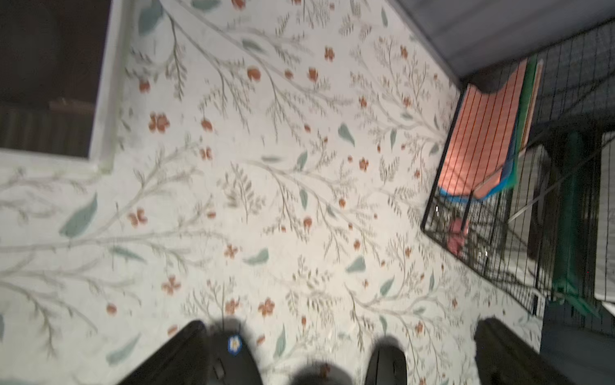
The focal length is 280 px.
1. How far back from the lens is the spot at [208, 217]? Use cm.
~28.2 cm
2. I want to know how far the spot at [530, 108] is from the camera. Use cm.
~34.9 cm
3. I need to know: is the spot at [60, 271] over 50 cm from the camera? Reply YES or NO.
NO
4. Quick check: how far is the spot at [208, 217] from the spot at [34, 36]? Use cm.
~16.7 cm
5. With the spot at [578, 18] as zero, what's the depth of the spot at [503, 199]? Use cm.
~18.8 cm
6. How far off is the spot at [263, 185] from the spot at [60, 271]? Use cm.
~16.7 cm
